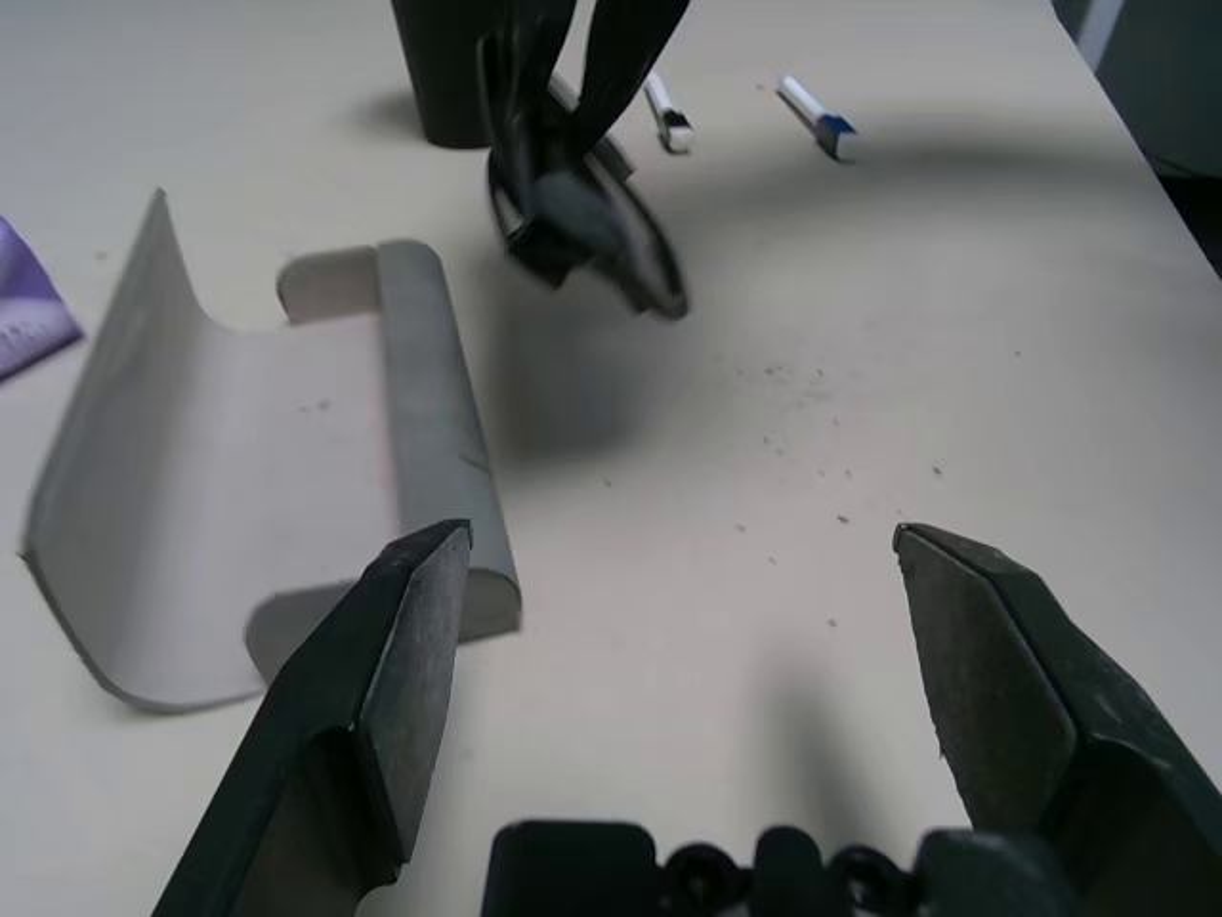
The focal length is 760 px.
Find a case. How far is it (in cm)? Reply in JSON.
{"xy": [251, 480], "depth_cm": 21.2}
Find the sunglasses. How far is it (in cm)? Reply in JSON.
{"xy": [583, 211], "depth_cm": 15.4}
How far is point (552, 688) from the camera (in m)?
0.16
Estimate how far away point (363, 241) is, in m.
0.32
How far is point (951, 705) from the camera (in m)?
0.10
